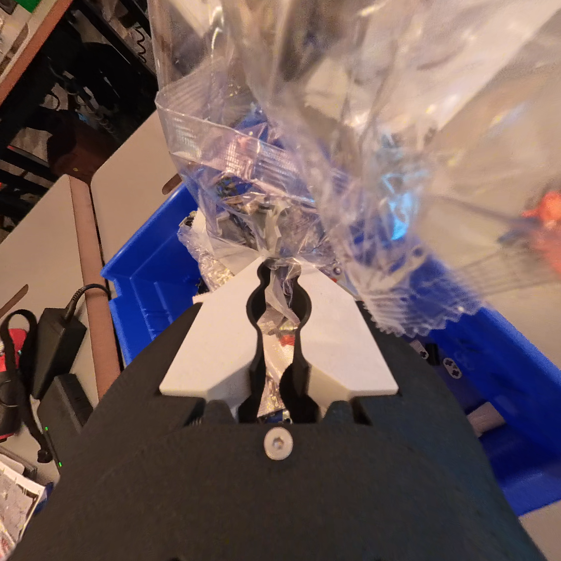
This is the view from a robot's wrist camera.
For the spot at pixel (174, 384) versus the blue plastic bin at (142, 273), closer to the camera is the spot at pixel (174, 384).
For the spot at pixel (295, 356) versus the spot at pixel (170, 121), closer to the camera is the spot at pixel (295, 356).
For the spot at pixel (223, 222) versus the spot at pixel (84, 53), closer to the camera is the spot at pixel (223, 222).
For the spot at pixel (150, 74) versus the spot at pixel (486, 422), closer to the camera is the spot at pixel (486, 422).
